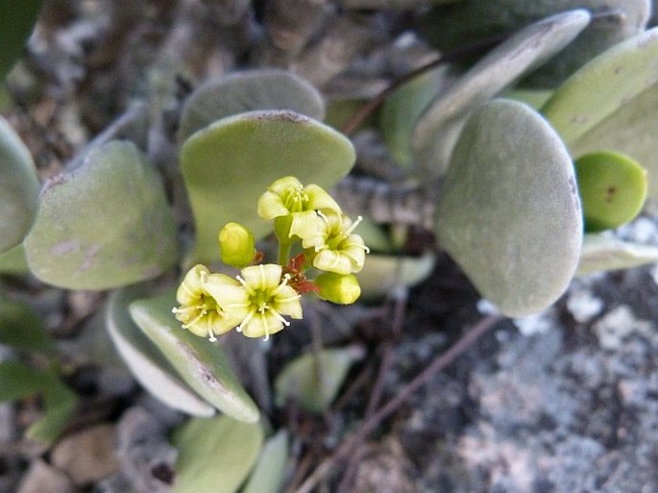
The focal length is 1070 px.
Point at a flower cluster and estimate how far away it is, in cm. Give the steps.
Pixel: (282, 277)
Edge pixels: (182, 327), (359, 217)
Apparent span = sqrt((359 - 182)**2 + (327 - 217)**2) = 208 px
Real span ~ 3.0 cm
Distance from the camera = focal length * real span / apparent span = 1070 * 3.0 / 208 = 15.4 cm
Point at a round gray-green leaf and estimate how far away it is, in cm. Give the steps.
Pixel: (511, 208)
Edge pixels: (498, 100), (524, 313)
Apparent span = sqrt((524 - 498)**2 + (313 - 100)**2) = 215 px
Real span ~ 3.5 cm
Distance from the camera = focal length * real span / apparent span = 1070 * 3.5 / 215 = 17.4 cm
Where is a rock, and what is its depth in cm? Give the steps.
Pixel: (86, 455)
Edge pixels: (57, 466), (113, 444)
Apparent span = sqrt((113 - 57)**2 + (466 - 444)**2) = 60 px
Real span ~ 1.3 cm
Distance from the camera = focal length * real span / apparent span = 1070 * 1.3 / 60 = 23.2 cm
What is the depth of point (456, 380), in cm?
22.5
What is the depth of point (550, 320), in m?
0.23
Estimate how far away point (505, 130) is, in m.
0.17
